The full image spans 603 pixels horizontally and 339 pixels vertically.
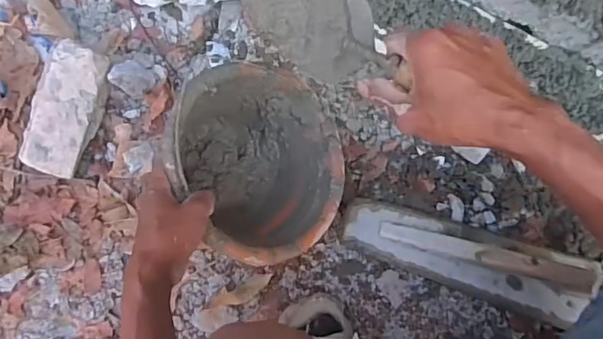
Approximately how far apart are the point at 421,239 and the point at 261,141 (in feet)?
0.96

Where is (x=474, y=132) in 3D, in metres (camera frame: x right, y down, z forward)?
(0.136, -0.029, 0.389)

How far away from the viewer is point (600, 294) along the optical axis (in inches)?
21.94

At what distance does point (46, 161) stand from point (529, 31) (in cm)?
79.0

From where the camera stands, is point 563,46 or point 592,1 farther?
point 563,46

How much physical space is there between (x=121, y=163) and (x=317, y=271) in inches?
14.49

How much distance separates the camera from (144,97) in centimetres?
86.1

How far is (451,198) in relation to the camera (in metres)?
0.83

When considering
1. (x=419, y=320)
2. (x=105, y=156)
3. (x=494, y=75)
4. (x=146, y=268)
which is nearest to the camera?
(x=494, y=75)

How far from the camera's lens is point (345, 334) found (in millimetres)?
697

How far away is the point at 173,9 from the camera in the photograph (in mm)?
896

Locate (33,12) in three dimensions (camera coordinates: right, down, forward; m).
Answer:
(-0.443, -0.260, 0.817)

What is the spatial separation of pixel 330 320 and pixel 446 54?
43.9 cm

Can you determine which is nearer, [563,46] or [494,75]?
[494,75]

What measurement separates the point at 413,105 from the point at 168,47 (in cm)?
60.5

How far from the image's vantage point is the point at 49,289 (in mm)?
771

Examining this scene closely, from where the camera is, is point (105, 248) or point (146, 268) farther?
point (105, 248)

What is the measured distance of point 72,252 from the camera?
2.578 feet

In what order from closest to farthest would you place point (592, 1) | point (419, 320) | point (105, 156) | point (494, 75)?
point (494, 75), point (592, 1), point (419, 320), point (105, 156)

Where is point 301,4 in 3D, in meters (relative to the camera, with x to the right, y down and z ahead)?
(0.000, -0.151, 0.455)

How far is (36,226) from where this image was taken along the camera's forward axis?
2.561 ft

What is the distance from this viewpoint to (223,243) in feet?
1.96

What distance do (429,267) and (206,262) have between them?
13.72 inches
